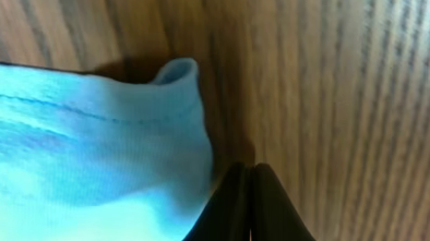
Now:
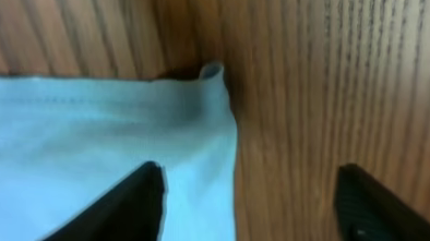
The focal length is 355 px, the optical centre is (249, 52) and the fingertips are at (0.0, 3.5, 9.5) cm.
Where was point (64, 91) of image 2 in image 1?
out of view
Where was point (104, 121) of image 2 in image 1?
[17, 127]
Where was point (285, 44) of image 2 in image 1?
[302, 26]
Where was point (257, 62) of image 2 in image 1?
[258, 53]
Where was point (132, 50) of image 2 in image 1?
[70, 27]
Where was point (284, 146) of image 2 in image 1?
[294, 172]
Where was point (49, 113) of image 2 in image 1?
out of view
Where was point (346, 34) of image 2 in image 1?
[398, 14]
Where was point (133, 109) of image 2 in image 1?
[59, 114]
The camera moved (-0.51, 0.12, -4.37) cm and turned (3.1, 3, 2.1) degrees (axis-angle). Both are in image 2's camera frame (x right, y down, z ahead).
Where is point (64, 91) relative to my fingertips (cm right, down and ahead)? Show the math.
In image 1: out of view, so can't triangulate
Estimated depth ≈ 12.7 cm
Right of the camera = (x − centre x) × depth / focal length = (64 − 249) × 12.7 / 355 = -6.6 cm
Down from the camera = (y − centre y) × depth / focal length = (91 − 52) × 12.7 / 355 = 1.4 cm
From the fingertips = (right, down, depth) − fingertips = (-6.6, 1.4, 12.7) − (0.0, 3.5, 9.5) = (-6.6, -2.1, 3.2) cm
Would the fingertips close on that exact spot? no
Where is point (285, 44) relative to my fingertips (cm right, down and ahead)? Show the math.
In image 1: (302, 26)
Lens distortion: small
With the camera's turn undone = (302, 26) rotated by (-3.1, -3, -2.1) degrees = (282, 44)
Shift in x = 282 − 285 = -3 px, too small to triangulate
Estimated depth ≈ 12.7 cm
Right of the camera = (x − centre x) × depth / focal length = (285 − 249) × 12.7 / 355 = 1.3 cm
Down from the camera = (y − centre y) × depth / focal length = (44 − 52) × 12.7 / 355 = -0.3 cm
From the fingertips = (right, down, depth) − fingertips = (1.3, -0.3, 12.7) − (0.0, 3.5, 9.5) = (1.3, -3.8, 3.2) cm
Would the fingertips close on that exact spot? no
